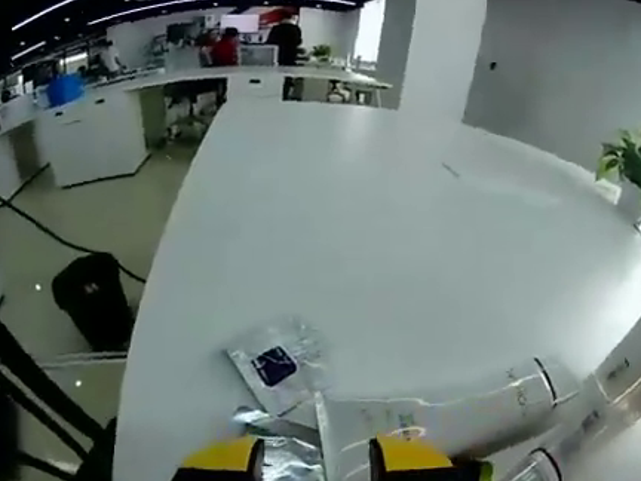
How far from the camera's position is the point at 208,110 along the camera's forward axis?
303.9 centimetres

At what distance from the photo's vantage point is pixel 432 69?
2.256m

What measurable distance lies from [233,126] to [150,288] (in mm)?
504

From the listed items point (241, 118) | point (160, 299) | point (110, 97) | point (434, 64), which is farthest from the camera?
point (434, 64)

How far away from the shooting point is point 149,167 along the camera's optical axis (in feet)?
7.476

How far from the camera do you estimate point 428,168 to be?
52.6 cm

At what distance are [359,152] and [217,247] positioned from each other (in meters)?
0.355

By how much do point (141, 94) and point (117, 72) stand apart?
9.155 ft

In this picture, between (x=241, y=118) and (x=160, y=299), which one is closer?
(x=160, y=299)

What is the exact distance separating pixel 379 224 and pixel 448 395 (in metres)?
0.212

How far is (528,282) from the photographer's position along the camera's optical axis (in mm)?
288

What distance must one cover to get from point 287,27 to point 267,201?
3.769 m

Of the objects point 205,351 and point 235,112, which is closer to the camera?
point 205,351

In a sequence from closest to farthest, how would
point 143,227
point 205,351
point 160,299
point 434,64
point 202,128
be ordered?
point 205,351, point 160,299, point 143,227, point 434,64, point 202,128

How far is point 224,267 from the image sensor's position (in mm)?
257

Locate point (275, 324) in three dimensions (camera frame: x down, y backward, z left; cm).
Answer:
(5.8, -21.2, 3.2)

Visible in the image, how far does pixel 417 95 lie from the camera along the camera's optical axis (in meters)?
2.398

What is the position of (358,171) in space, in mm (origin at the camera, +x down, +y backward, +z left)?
(-105, -466, -57)

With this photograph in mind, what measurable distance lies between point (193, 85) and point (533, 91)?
3191 millimetres

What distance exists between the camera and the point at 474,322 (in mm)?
231

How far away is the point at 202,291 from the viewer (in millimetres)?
232

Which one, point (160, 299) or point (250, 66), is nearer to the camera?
point (160, 299)

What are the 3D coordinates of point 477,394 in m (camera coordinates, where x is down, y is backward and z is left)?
(0.086, -0.152, -0.094)
